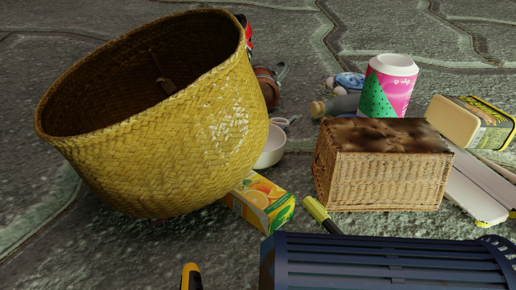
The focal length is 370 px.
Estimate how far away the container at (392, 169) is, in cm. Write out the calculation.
Endpoints: (312, 163), (452, 163)
Actual size ≈ 22.5 cm
Size in the image = 452 - 312 = 140 px
Distance = focal length · actual size / size in the image = 370 · 22.5 / 140 = 59.5 cm
